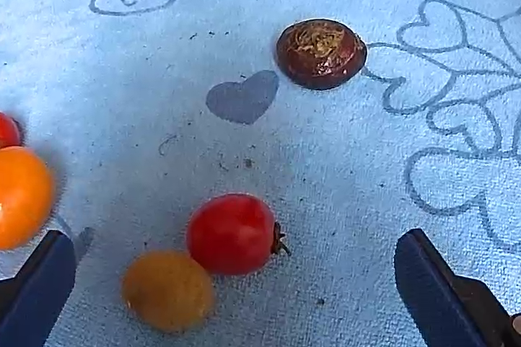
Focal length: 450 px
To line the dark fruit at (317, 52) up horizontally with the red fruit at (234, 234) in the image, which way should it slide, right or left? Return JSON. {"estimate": "left"}
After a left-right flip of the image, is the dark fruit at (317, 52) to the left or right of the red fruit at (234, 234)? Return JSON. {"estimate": "left"}
